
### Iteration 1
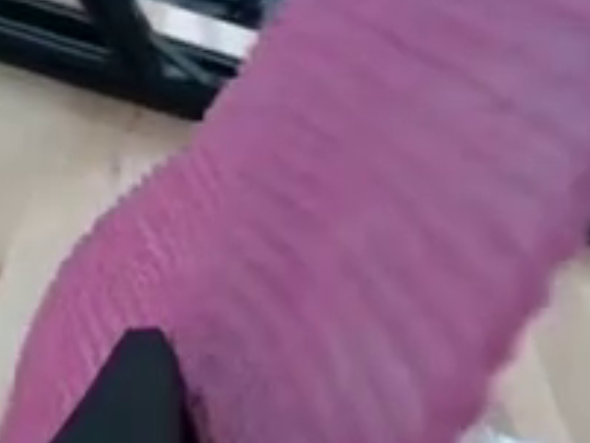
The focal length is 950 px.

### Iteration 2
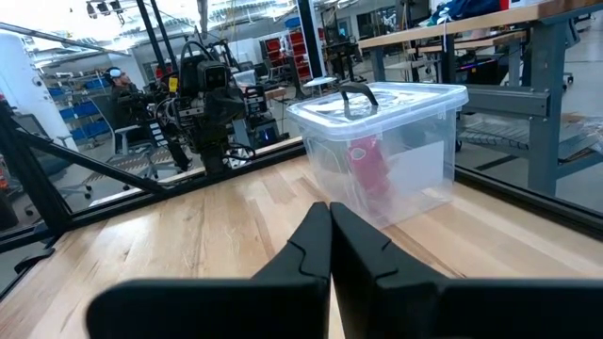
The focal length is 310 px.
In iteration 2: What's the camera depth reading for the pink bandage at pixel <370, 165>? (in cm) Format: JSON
{"result_cm": 38.7}
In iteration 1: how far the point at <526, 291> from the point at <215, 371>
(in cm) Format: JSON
{"result_cm": 3.2}
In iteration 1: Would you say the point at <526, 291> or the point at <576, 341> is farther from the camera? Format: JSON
{"result": "point at <576, 341>"}
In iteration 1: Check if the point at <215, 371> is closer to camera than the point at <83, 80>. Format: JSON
{"result": true}
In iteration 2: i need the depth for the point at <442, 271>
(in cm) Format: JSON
{"result_cm": 30.9}
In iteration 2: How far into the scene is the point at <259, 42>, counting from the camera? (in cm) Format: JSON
{"result_cm": 431.2}
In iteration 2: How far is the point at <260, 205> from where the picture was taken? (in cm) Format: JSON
{"result_cm": 53.7}
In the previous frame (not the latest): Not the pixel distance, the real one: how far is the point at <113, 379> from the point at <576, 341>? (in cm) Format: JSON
{"result_cm": 47.2}
